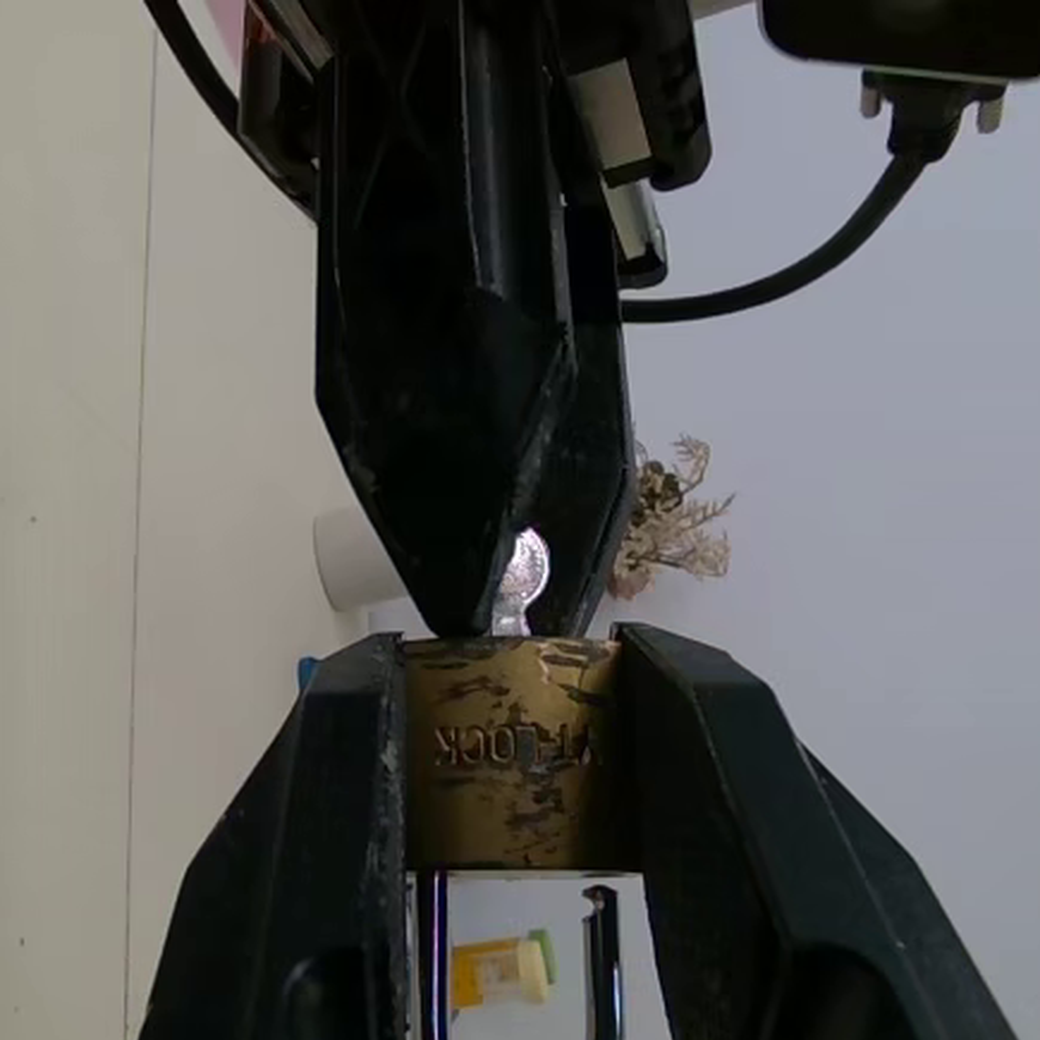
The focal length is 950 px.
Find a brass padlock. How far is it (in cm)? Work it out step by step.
Position in the image: (505, 773)
Edge pixels: (517, 636), (520, 868)
Size in the image = √((520 - 517)² + (868 - 636)²) = 232 px
Real size ≈ 2.2 cm
Depth = focal length · real size / size in the image = 950 · 2.2 / 232 = 9.0 cm
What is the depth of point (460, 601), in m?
0.098
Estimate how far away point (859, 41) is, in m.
0.121
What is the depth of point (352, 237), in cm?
9.8
